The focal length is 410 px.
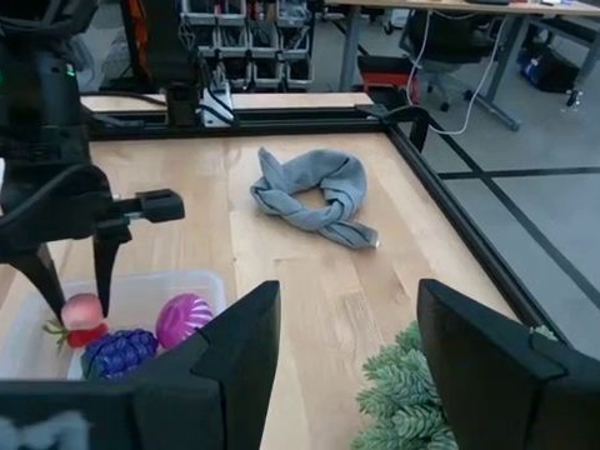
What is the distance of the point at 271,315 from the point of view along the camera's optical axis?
0.089 m

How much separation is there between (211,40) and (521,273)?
1.958 m

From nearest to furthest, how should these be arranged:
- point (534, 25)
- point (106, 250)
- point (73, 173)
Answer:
point (73, 173) < point (106, 250) < point (534, 25)

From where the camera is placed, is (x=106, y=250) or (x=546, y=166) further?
(x=546, y=166)

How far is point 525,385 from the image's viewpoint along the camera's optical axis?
5.9 cm

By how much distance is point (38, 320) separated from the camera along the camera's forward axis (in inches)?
15.60

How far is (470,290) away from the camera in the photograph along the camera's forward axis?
0.465m

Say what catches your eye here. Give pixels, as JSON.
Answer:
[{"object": "spiky green plant", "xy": [433, 388]}]

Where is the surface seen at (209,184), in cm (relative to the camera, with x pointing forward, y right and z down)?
(59.9, -13.3, -6.0)

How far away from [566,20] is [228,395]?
4.423 metres

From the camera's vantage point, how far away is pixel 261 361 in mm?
82

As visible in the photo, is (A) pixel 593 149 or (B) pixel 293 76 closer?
(B) pixel 293 76

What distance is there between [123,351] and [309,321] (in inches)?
6.97

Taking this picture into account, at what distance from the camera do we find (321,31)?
410.8 centimetres

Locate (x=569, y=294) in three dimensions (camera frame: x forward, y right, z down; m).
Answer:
(1.625, 1.110, 0.286)

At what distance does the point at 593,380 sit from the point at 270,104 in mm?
793

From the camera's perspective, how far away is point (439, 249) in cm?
51.6

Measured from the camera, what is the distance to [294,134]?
0.730 metres
